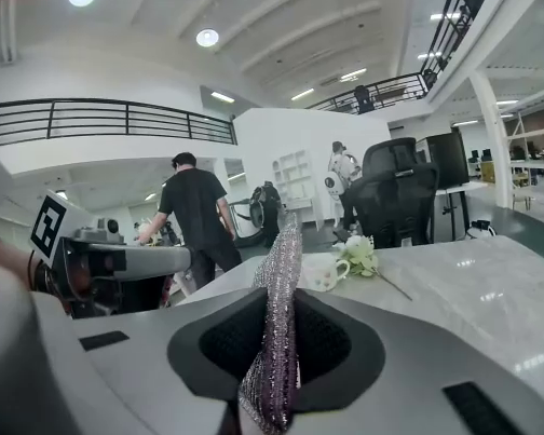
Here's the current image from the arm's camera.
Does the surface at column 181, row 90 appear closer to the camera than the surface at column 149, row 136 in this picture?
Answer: Nope.
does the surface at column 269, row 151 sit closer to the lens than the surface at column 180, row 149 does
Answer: Nope.
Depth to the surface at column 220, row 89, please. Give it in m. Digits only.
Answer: 3.86
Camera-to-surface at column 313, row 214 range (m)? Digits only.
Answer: 3.74
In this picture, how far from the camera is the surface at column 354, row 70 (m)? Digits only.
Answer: 3.56
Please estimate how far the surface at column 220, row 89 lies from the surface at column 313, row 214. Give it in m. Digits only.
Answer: 4.39
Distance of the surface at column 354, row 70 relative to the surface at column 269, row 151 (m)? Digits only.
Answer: 3.80
